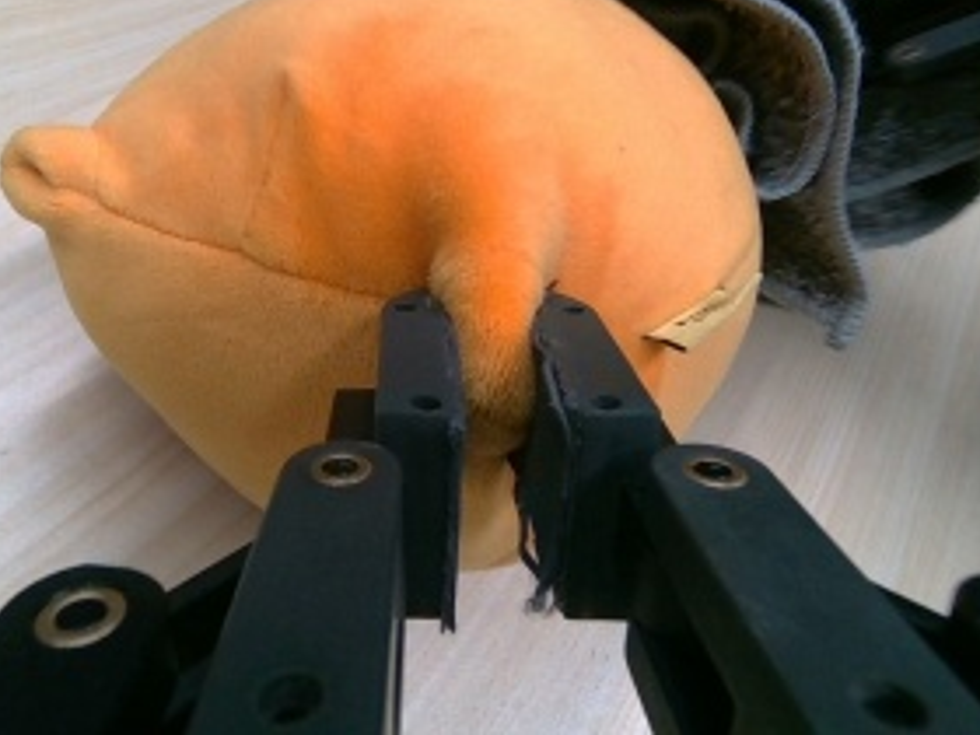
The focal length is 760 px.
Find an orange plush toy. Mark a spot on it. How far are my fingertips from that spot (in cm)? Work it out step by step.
Where the fingertips would meet: pixel (481, 365), depth ≈ 11.4 cm
Orange plush toy: pixel (376, 190), depth ≈ 11.9 cm
Ahead = object depth - fingertip depth = 11.9 - 11.4 = 0.5 cm
Right of the fingertips ≈ -1.6 cm
Down from the fingertips ≈ -2.7 cm
Straight-line distance = √(ahead² + right² + down²) = √(0.5² + (-1.6)² + (-2.7)²) = 3.2 cm
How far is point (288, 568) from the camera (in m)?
0.059
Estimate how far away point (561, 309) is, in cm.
10.0
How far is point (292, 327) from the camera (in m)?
0.107
